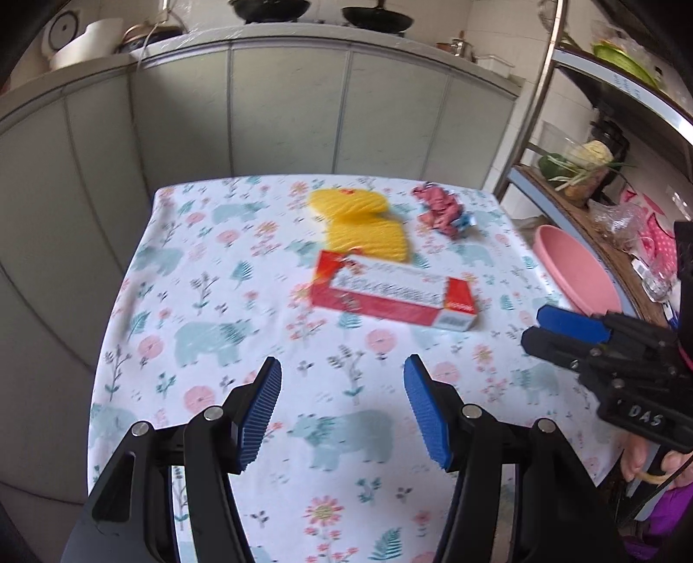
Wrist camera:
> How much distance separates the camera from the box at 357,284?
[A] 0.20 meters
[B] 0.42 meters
[A] 0.20 meters
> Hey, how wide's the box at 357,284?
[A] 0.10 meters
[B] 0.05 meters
[B] 0.05 meters
